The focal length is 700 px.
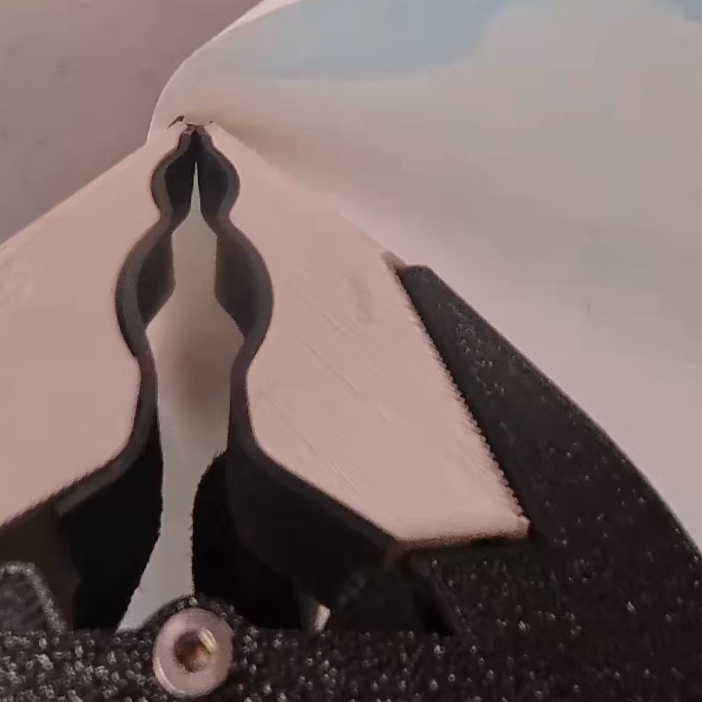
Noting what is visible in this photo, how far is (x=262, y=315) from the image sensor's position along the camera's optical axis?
0.313 ft

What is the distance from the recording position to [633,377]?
165 mm

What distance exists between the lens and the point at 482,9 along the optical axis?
0.154 meters

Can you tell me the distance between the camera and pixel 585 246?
162 millimetres

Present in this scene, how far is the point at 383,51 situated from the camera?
15.0 centimetres

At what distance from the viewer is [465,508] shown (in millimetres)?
75

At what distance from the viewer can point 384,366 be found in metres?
0.087

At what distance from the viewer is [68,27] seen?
13.6 cm

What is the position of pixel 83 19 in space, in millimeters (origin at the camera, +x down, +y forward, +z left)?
(-74, 137, 59)

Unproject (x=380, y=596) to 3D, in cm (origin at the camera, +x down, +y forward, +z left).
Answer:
(1.9, 6.6, -0.1)

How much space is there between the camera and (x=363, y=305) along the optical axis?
94mm

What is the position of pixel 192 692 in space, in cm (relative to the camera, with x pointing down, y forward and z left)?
(2.4, 5.6, 1.2)
